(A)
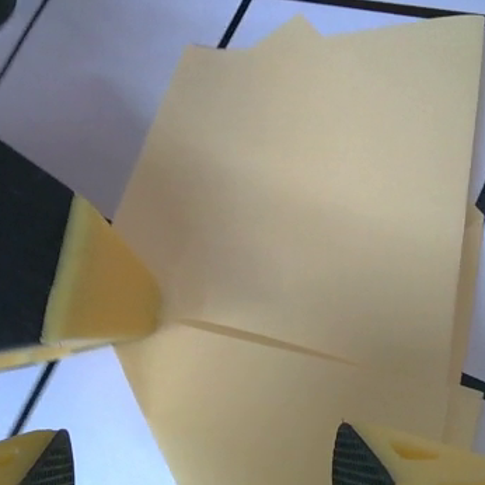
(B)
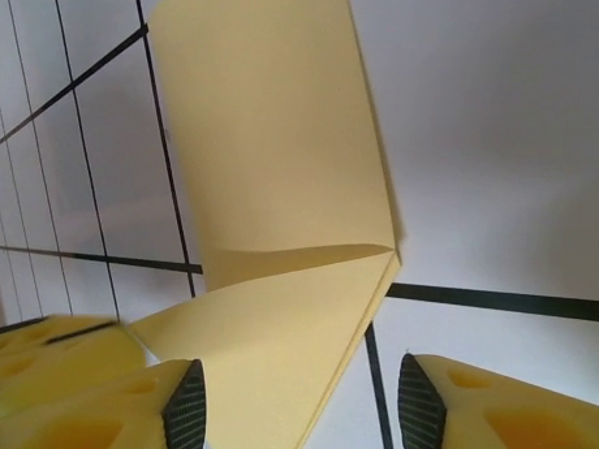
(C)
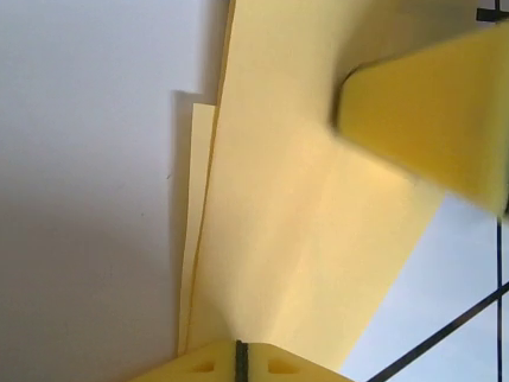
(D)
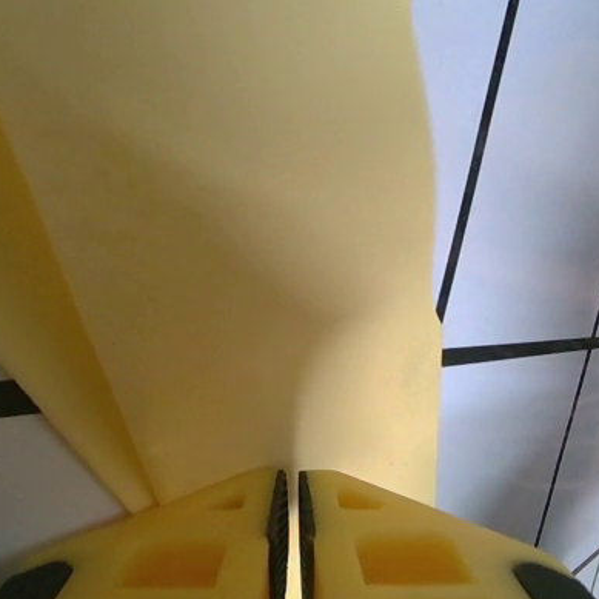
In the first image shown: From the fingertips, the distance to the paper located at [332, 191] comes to 9.5 cm.
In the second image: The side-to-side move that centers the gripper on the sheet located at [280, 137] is 0.6 cm left.
